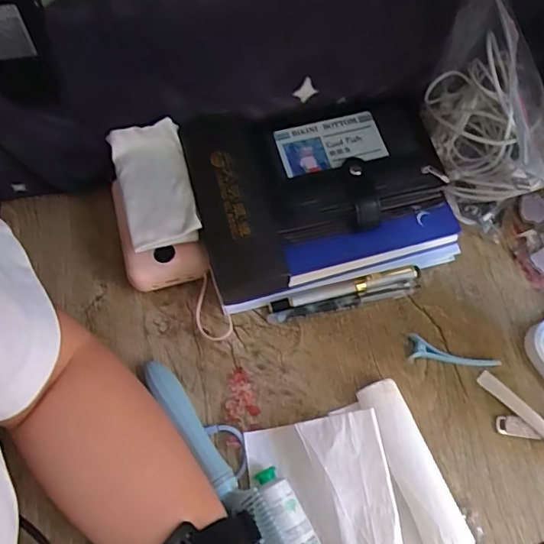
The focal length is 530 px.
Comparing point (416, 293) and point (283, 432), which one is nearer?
point (283, 432)

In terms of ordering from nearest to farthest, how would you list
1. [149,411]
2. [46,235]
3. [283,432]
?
[149,411] < [283,432] < [46,235]

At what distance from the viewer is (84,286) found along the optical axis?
1.533 feet

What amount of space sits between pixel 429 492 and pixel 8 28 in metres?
0.427

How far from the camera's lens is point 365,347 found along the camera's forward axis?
44.4 cm

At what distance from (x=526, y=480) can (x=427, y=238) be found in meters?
0.199

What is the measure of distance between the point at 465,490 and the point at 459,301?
0.502 ft

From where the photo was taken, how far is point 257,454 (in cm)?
40.5

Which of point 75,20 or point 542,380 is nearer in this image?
point 75,20

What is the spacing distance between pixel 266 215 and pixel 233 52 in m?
0.122

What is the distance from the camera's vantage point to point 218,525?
1.111ft

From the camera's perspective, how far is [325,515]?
1.222 feet

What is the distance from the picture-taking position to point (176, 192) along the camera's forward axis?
43.8 cm

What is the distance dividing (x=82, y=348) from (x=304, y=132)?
0.250m

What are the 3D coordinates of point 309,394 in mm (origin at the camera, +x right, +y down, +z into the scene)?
(30, 98, 427)

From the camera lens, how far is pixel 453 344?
43.8cm

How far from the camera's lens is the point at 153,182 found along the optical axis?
44.6 centimetres

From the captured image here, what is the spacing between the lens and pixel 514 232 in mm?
488

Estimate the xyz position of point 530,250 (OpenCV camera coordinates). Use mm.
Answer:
(230, -19, 473)

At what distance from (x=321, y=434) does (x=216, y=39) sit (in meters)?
0.290

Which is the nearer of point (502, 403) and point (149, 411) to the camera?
point (149, 411)

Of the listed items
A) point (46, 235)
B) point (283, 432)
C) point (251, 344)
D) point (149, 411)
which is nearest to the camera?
point (149, 411)

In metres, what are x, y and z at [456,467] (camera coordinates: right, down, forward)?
(0.140, 0.149, 0.405)
